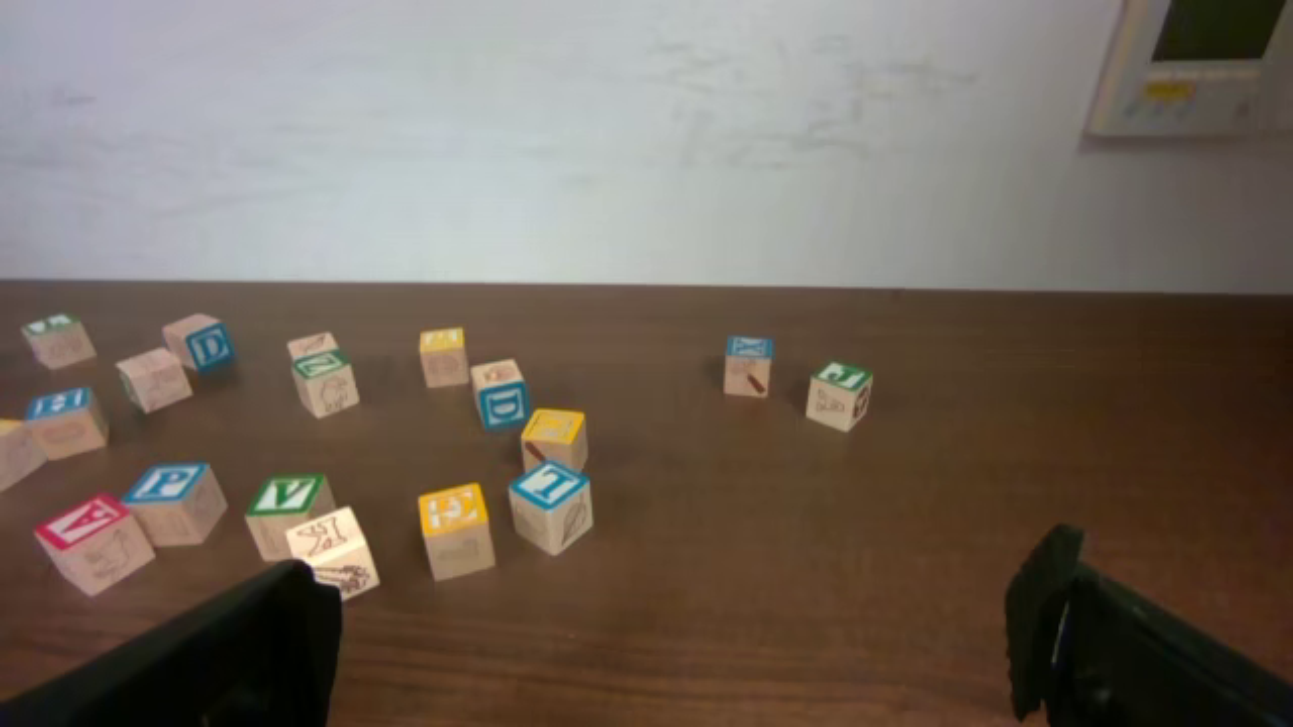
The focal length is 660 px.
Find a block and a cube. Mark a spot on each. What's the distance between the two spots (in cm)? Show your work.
Block: at (91, 538), depth ≈ 30.8 cm
Cube: at (550, 495), depth ≈ 32.7 cm
Offset in the image plane ≈ 21.6 cm
Depth offset = 32.7 - 30.8 = 1.9 cm
Straight-line distance = √(offset in the image plane² + depth offset²) = √(21.6² + 1.9²) = 21.7 cm
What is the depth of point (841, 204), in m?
0.592
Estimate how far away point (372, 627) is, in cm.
29.6
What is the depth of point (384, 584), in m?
0.318
